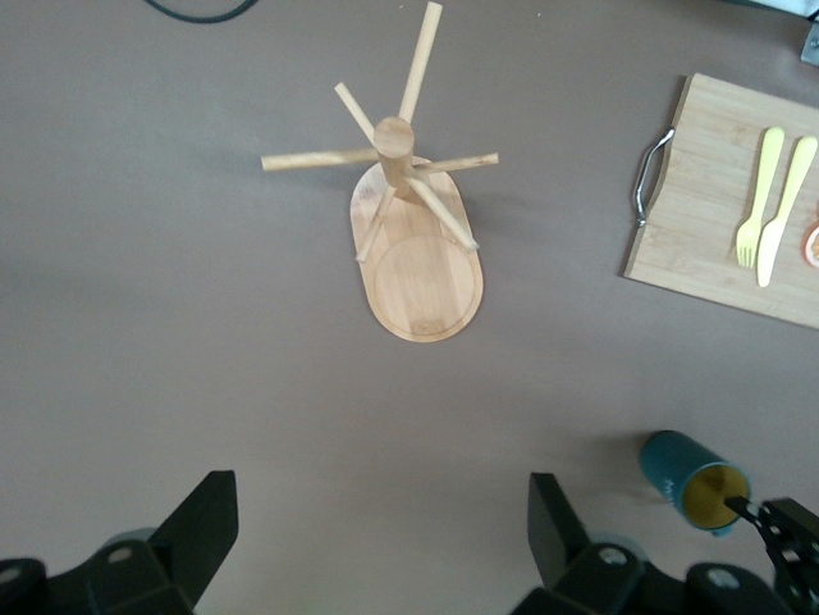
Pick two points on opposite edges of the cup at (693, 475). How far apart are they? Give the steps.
Actual size ~ 7.4 cm
Opposite edges: (675, 506), (709, 450)
Apparent size = sqrt((709 - 675)**2 + (506 - 450)**2) = 66 px
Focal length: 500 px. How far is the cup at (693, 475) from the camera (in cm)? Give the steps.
Depth = focal length * actual size / apparent size = 500 * 7.4 / 66 = 56.1 cm
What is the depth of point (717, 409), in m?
0.63
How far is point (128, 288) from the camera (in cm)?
58.9
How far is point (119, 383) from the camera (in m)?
0.60
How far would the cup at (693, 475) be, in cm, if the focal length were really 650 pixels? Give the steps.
Depth = focal length * actual size / apparent size = 650 * 7.4 / 66 = 72.9 cm
